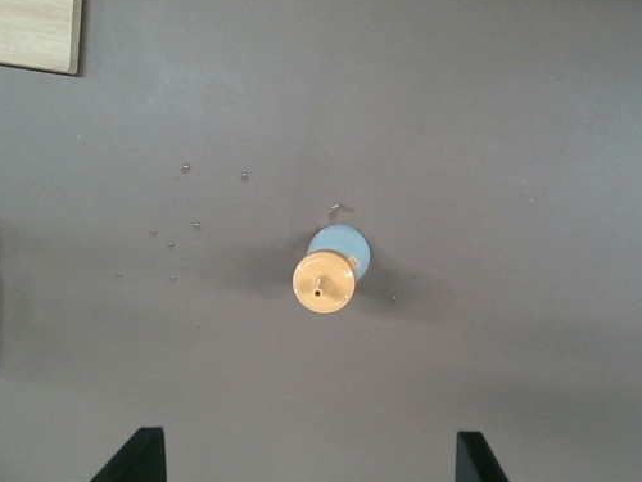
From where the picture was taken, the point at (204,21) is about 56 cm away.
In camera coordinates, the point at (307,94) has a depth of 56 cm.
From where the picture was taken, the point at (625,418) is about 56 cm away.
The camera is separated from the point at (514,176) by 55 cm.
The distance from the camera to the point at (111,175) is 60 cm.
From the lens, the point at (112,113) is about 59 cm away.
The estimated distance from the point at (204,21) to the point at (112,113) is 15 cm.
